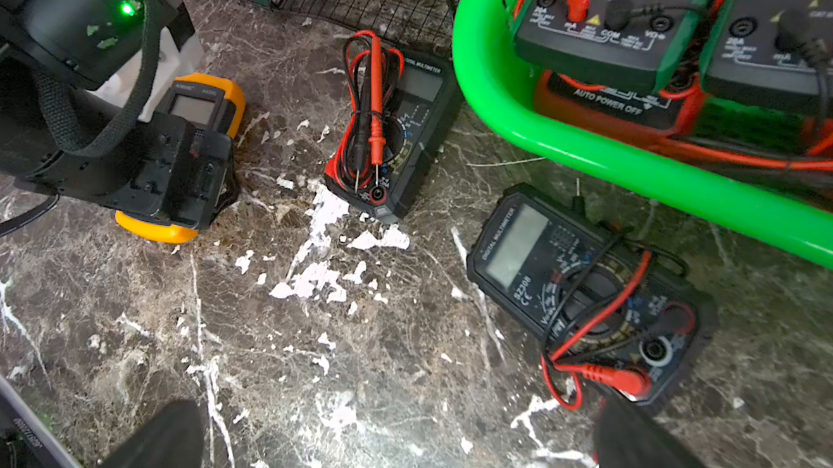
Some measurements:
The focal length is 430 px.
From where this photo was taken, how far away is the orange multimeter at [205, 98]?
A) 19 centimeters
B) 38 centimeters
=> B) 38 centimeters
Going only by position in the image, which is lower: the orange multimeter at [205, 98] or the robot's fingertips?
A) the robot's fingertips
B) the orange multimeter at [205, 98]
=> A) the robot's fingertips
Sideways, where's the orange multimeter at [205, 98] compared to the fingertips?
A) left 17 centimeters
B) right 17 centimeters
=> A) left 17 centimeters
